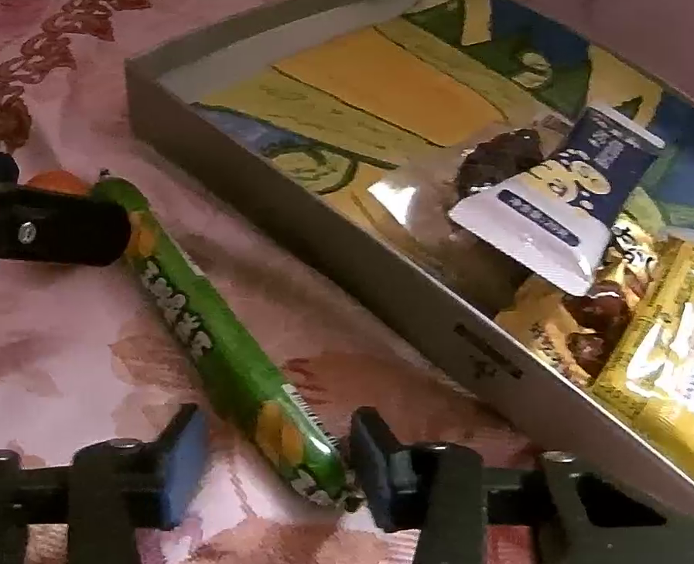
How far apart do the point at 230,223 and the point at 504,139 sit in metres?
0.119

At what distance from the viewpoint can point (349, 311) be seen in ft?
0.630

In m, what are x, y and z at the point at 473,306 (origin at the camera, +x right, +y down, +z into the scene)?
(0.039, 0.007, 0.174)

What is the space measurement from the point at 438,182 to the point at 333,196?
4.8 centimetres

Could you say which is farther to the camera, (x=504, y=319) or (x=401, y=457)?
(x=504, y=319)

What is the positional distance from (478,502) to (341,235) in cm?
11.4

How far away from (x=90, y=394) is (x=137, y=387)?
0.048 feet

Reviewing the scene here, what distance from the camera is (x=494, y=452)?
0.577ft

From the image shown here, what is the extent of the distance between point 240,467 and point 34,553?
0.063 meters

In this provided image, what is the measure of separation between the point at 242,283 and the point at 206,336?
33 millimetres

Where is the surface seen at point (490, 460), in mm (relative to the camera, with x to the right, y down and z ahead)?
(47, 56, 175)

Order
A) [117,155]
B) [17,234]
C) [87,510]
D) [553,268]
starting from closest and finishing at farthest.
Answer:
[87,510]
[17,234]
[553,268]
[117,155]

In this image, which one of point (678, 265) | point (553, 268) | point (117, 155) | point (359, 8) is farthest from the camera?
point (359, 8)

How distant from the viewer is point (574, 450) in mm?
164

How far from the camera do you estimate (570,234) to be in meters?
0.167

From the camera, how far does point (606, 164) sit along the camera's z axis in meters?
0.212

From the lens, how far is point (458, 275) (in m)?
0.179

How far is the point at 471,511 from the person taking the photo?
7.7 centimetres

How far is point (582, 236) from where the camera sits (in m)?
0.168

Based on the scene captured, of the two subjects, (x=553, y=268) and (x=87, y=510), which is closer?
(x=87, y=510)

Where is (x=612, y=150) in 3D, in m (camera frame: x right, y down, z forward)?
(0.116, -0.056, 0.227)

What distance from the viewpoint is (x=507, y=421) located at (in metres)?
0.183

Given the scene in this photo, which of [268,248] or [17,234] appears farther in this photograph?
[268,248]
